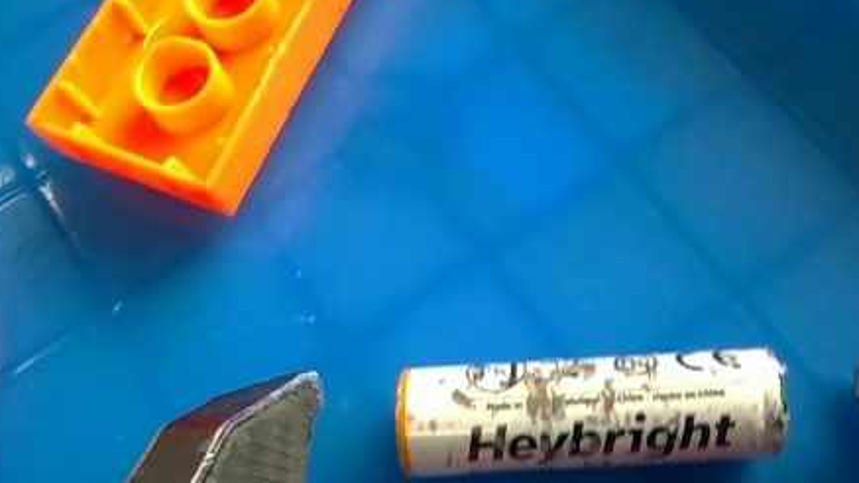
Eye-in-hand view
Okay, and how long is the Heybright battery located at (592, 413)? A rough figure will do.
5 cm.
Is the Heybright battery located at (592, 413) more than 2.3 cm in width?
No.
